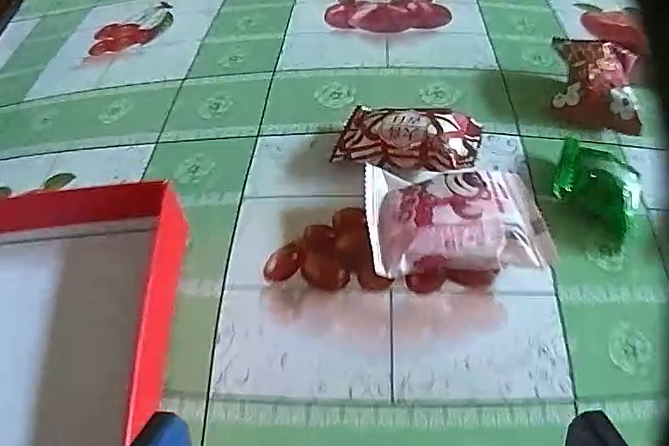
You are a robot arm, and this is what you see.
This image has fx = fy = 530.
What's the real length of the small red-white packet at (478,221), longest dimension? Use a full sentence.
The overall length of the small red-white packet at (478,221) works out to 2.9 in.

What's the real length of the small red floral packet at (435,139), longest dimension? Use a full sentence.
The overall length of the small red floral packet at (435,139) works out to 2.6 in.

